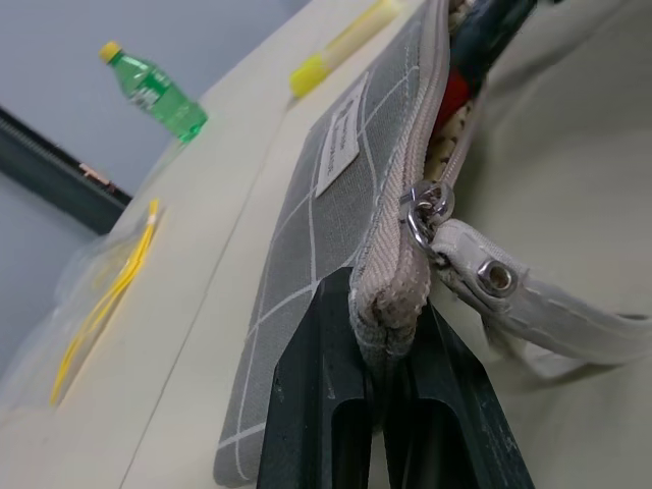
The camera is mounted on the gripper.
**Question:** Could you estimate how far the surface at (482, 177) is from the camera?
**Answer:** 14.5 cm

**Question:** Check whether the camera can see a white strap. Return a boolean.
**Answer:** True

